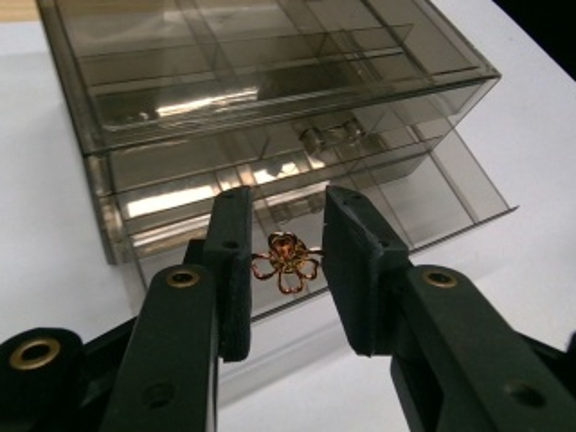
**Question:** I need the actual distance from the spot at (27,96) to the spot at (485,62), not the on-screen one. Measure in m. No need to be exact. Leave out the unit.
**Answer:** 0.30

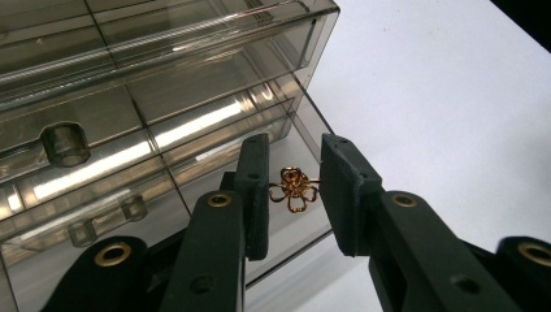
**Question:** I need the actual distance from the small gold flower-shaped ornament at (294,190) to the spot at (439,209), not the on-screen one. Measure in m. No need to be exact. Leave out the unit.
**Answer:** 0.15

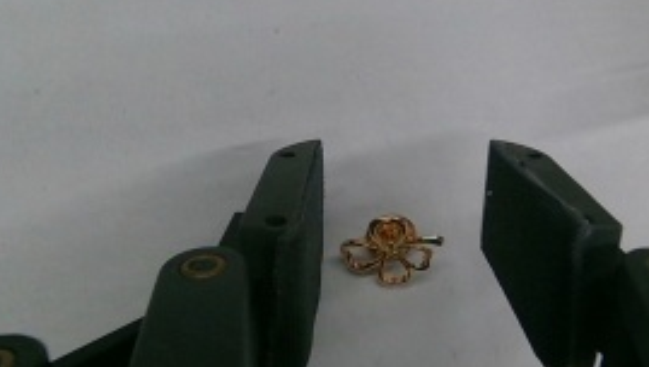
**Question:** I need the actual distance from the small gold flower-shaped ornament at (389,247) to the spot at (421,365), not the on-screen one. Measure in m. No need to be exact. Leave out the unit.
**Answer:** 0.03

